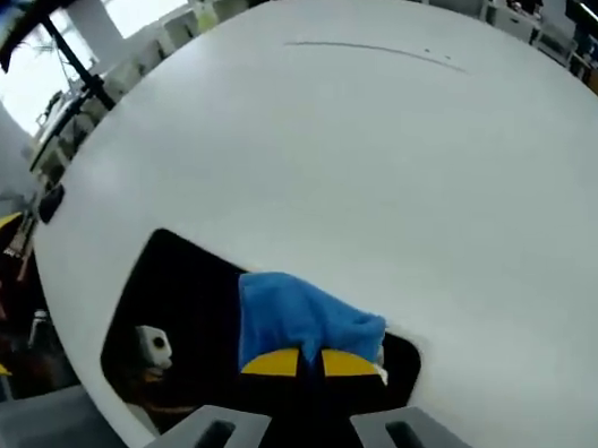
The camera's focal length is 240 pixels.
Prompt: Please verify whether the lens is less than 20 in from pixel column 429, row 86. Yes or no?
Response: yes

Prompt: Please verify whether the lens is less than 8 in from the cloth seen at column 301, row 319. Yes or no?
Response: yes

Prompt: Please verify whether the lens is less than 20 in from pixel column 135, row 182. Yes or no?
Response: yes

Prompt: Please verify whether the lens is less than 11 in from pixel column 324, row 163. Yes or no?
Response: yes

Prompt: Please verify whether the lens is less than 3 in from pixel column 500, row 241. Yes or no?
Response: no

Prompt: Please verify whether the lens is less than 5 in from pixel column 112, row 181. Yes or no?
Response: no

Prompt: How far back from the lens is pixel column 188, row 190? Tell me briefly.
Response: Roughly 8.0 in.

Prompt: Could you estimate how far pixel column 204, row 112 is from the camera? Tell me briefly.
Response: 10.5 in or so.

